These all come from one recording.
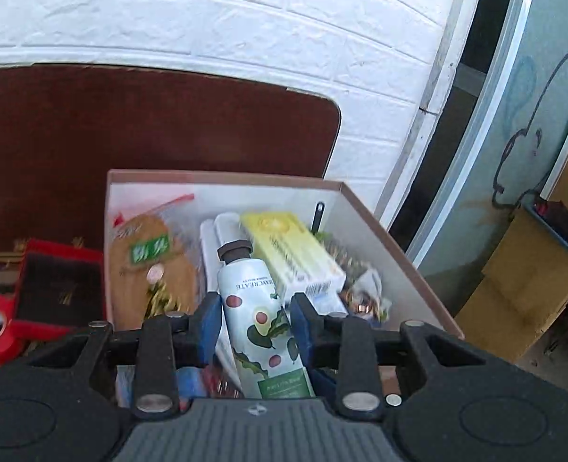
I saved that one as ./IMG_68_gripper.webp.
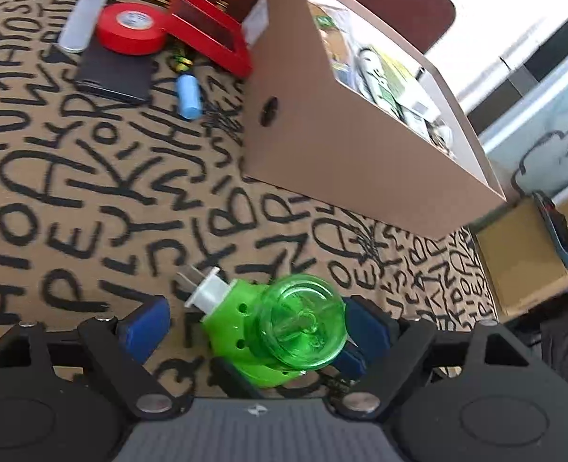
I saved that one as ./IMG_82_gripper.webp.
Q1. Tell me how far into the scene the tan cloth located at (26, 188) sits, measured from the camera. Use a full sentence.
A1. The distance from the camera to the tan cloth located at (26, 188) is 16.9cm.

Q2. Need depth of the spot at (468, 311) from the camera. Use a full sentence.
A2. The estimated depth of the spot at (468, 311) from the camera is 40.7cm.

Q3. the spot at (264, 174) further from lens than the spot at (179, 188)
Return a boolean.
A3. True

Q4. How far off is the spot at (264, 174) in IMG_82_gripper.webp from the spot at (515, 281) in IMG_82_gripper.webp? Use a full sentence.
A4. The real-world distance between the spot at (515, 281) in IMG_82_gripper.webp and the spot at (264, 174) in IMG_82_gripper.webp is approximately 112.0cm.

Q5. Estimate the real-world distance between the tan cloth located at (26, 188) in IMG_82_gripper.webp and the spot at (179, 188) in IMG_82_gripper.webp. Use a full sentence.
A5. distance from the tan cloth located at (26, 188) in IMG_82_gripper.webp to the spot at (179, 188) in IMG_82_gripper.webp is roughly 10.8cm

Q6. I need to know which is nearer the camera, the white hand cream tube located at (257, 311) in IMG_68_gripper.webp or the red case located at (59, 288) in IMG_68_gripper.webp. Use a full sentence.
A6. Of the white hand cream tube located at (257, 311) in IMG_68_gripper.webp and the red case located at (59, 288) in IMG_68_gripper.webp, the one in front from the camera's view is the white hand cream tube.

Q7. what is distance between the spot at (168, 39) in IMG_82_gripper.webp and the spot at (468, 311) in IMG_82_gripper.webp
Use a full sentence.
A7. distance from the spot at (168, 39) in IMG_82_gripper.webp to the spot at (468, 311) in IMG_82_gripper.webp is roughly 48.2cm

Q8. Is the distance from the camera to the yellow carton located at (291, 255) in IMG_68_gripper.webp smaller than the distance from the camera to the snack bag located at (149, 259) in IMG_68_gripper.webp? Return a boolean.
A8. False

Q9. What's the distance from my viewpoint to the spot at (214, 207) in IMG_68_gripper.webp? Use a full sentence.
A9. The spot at (214, 207) in IMG_68_gripper.webp lies at roughly 39.4cm from the camera.

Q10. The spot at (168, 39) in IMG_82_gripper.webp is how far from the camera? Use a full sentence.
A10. The z-distance from the camera to the spot at (168, 39) in IMG_82_gripper.webp is 31.1cm.

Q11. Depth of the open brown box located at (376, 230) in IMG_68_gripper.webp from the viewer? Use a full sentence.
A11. The estimated depth of the open brown box located at (376, 230) in IMG_68_gripper.webp from the camera is 40.5cm.

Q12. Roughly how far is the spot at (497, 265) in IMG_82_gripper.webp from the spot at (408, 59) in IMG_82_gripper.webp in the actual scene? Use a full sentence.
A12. Measured point to point, the spot at (497, 265) in IMG_82_gripper.webp and the spot at (408, 59) in IMG_82_gripper.webp are 92.5cm apart.

